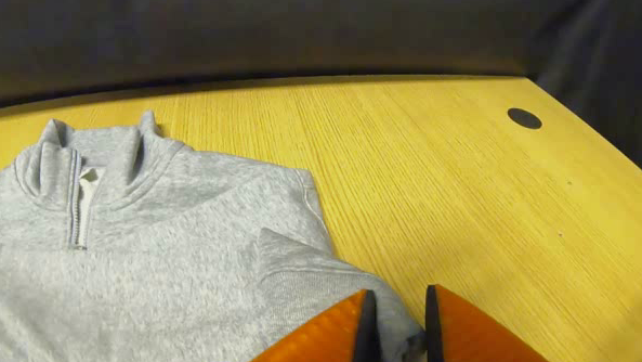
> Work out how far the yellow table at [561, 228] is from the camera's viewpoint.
25.5 centimeters
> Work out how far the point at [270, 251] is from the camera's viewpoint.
20.8 centimeters
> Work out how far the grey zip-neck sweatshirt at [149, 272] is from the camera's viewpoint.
20.9 centimeters
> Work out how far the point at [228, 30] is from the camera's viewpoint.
32.3 centimeters
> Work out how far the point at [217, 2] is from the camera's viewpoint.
29.5 centimeters
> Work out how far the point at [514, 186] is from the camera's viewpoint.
29.5 centimeters
